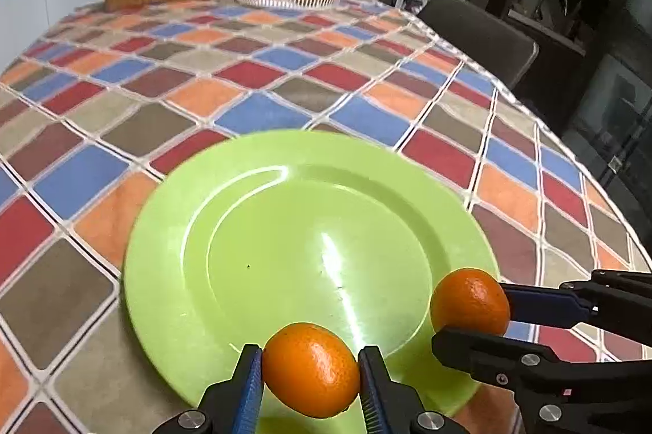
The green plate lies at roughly 21.0 centimetres from the camera.
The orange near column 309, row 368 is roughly 3.3 centimetres across.
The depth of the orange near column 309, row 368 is 10.2 centimetres.
